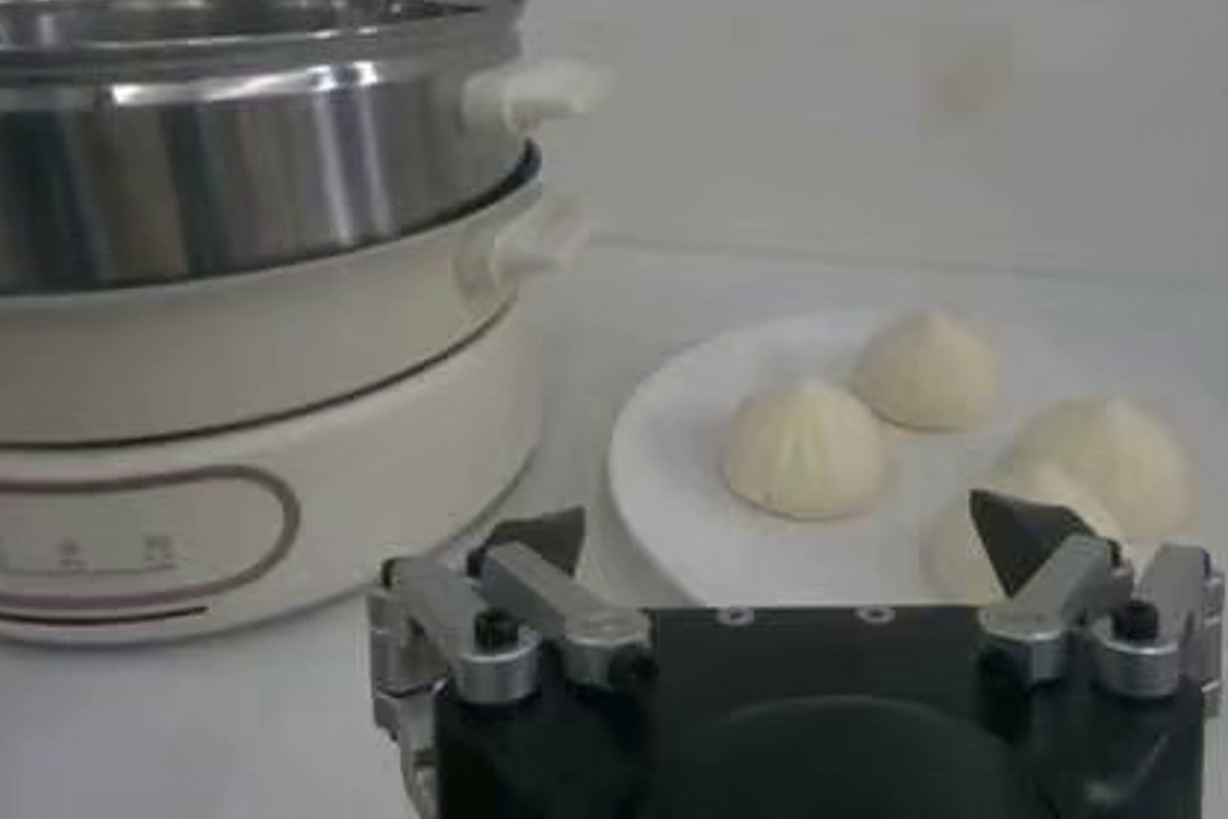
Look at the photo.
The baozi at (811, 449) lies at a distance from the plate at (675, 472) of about 6.6 cm.
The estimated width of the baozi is 7.7 cm.
